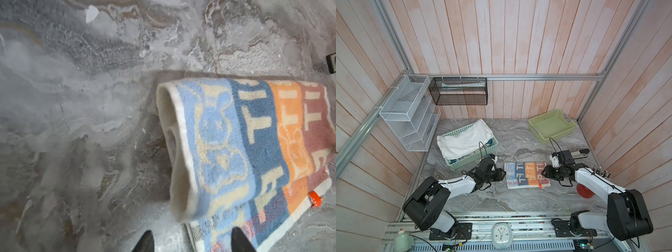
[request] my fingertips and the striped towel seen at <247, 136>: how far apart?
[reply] Approximately 9.3 centimetres.
